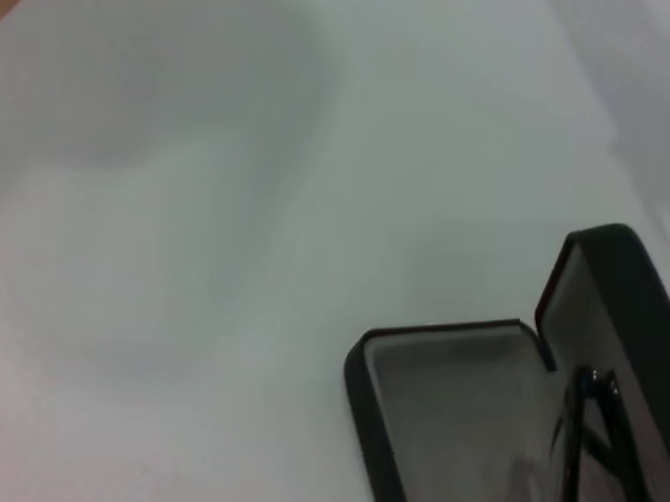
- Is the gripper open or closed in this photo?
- Can't tell, gripper not clearly visible
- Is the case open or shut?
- The case is open.
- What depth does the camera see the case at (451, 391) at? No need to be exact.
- about 273 millimeters
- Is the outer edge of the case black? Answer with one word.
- Yes
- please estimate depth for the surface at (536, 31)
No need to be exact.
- about 413 millimeters
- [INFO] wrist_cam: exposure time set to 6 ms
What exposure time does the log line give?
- 6 ms
